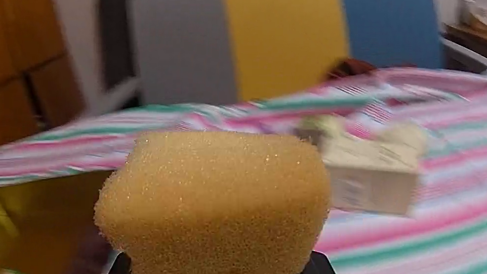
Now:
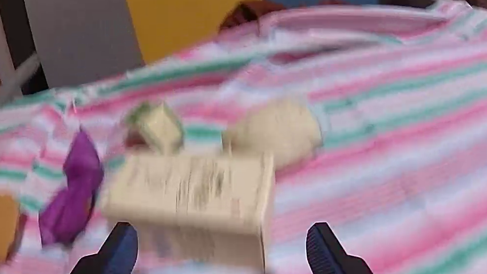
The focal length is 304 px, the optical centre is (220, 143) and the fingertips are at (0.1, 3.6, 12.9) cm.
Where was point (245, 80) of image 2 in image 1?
[370, 114]
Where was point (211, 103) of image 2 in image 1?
[352, 125]
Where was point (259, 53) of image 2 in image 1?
[377, 96]
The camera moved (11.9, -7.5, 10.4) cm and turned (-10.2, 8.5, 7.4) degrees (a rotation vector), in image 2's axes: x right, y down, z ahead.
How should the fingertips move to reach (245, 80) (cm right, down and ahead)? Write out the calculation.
Match in image 1: (370, 114)
Lens distortion: too large to triangulate
Depth ≈ 30.2 cm
Right of the camera ≈ 2.6 cm
Down from the camera ≈ -6.4 cm
Offset = (right, down, depth) − fingertips = (2.6, -6.4, 30.2) − (0.1, 3.6, 12.9) = (2.5, -10.0, 17.3) cm
Between the fingers? no
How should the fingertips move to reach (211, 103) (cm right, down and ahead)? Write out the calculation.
Match in image 1: (352, 125)
Lens distortion: too large to triangulate
Depth ≈ 28.2 cm
Right of the camera = (x − centre x) × depth / focal length = (211 − 220) × 28.2 / 304 = -0.8 cm
Down from the camera = (y − centre y) × depth / focal length = (103 − 143) × 28.2 / 304 = -3.7 cm
Offset = (right, down, depth) − fingertips = (-0.8, -3.7, 28.2) − (0.1, 3.6, 12.9) = (-0.9, -7.3, 15.3) cm
Between the fingers? no
